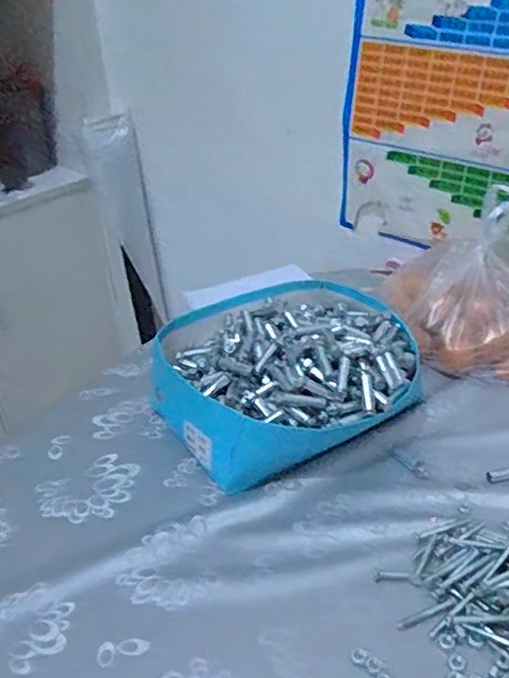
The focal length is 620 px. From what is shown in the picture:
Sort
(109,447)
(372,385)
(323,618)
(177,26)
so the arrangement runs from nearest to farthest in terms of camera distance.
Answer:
1. (323,618)
2. (372,385)
3. (109,447)
4. (177,26)

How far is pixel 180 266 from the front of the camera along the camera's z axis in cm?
153.4

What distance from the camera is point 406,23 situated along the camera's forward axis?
89.2 cm

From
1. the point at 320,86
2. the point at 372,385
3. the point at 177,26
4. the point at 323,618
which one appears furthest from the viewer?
the point at 320,86

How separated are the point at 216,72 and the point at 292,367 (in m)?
0.952

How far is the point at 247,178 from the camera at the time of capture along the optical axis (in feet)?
4.922

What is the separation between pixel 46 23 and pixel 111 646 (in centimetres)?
126.8

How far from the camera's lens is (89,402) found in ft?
2.604

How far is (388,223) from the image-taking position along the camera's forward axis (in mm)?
1036

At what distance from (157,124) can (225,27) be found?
0.240 metres

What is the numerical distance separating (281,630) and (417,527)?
0.168 m

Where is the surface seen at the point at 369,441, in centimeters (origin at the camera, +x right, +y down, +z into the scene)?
(12.9, 11.6, 68.3)

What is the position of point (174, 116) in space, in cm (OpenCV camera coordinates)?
(-17.4, -48.5, 138.8)

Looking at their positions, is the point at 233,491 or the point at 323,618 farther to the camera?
the point at 233,491

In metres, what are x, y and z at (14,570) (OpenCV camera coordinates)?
(-0.217, 0.211, 0.557)

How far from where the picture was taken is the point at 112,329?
4.877 feet

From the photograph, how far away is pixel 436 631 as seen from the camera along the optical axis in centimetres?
48.2

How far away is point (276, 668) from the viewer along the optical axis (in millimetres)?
470

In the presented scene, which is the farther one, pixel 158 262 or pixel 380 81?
pixel 158 262

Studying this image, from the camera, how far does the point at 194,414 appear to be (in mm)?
659

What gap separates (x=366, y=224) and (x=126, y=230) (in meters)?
0.614

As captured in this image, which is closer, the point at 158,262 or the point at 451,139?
the point at 451,139

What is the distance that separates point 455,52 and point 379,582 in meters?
0.711
